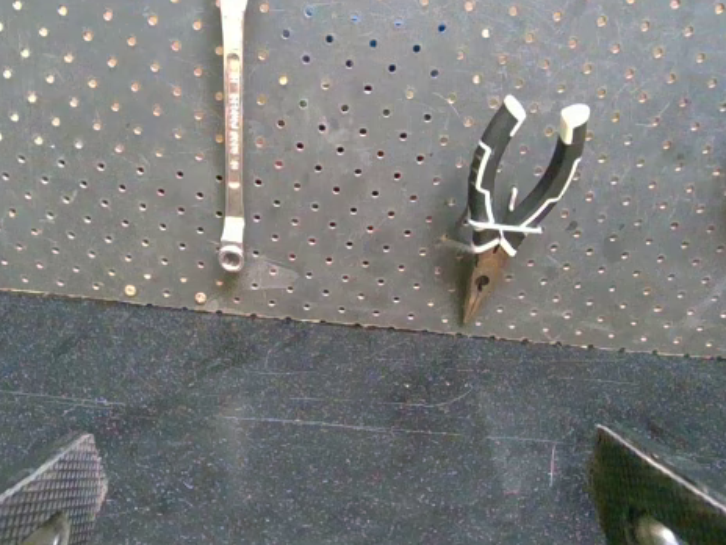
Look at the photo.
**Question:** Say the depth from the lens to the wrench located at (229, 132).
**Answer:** 30.3 centimetres

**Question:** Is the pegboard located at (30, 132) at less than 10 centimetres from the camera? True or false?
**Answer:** false

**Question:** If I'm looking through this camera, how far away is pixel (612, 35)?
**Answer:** 30.0 centimetres

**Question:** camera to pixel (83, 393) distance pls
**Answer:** 28.8 centimetres

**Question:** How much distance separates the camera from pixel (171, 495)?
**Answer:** 24.2 centimetres

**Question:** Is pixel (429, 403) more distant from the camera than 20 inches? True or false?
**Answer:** false

